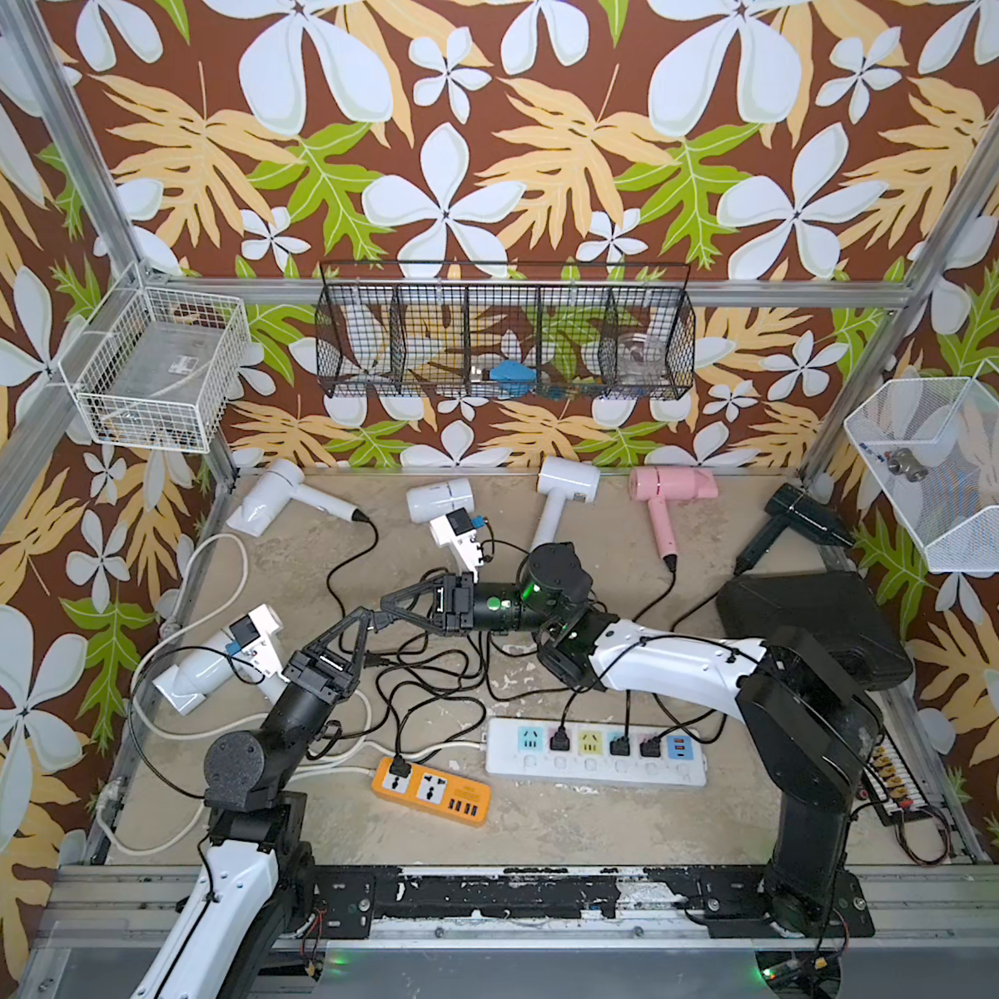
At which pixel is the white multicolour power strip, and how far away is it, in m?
(561, 751), 0.851 m
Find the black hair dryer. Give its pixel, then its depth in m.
(789, 507), 1.110 m
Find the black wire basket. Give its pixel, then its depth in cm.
(398, 328), 98.1 cm
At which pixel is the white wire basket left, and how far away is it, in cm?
(153, 370), 86.5 cm
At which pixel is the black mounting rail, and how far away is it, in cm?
(343, 902), 75.5 cm
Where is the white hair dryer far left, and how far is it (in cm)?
(271, 489), 114.5 cm
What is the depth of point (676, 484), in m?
1.15
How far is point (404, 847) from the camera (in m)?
0.81
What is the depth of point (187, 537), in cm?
113.5
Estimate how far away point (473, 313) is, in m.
0.97
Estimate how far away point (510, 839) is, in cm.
81.3
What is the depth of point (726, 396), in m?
1.13
